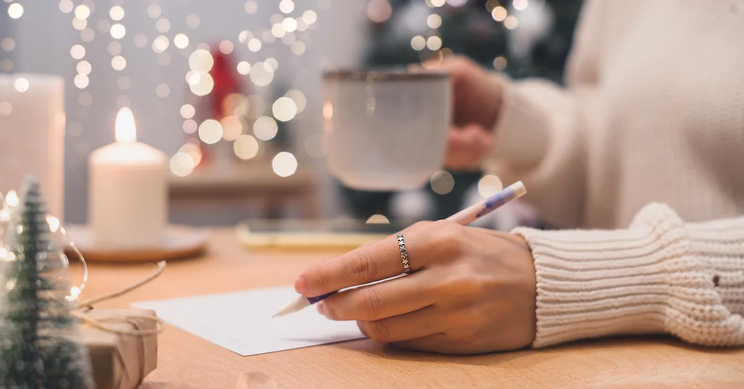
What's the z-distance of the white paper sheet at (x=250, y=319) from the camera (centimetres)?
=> 69.0
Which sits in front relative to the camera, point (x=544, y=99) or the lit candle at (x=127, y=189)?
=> lit candle at (x=127, y=189)
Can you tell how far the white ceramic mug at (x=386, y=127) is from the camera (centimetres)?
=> 77.3
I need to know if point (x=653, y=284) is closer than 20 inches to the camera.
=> No.
